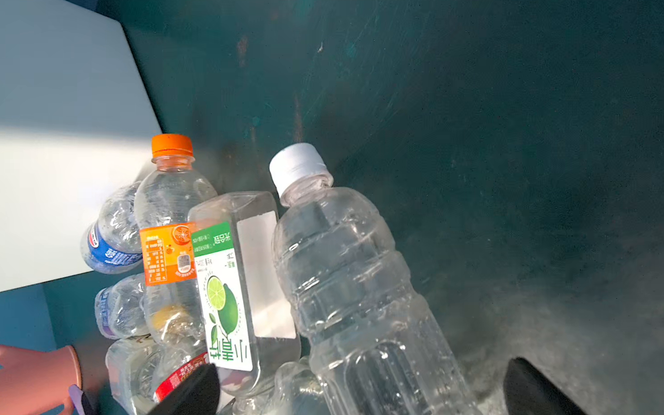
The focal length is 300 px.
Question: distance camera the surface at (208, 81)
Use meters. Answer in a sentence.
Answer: The distance between the lens and the surface at (208, 81) is 0.282m.

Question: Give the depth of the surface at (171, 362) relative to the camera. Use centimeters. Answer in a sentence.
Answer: Relative to the camera, the surface at (171, 362) sits at a depth of 24.4cm.

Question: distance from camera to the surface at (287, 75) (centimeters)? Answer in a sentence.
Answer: The camera sees the surface at (287, 75) at a depth of 22.0cm.

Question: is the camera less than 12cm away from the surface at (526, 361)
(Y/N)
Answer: Y

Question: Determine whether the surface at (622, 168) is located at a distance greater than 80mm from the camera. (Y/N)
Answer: Y

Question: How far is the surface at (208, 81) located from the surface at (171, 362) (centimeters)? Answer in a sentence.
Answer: The distance of the surface at (208, 81) from the surface at (171, 362) is about 22.4cm.

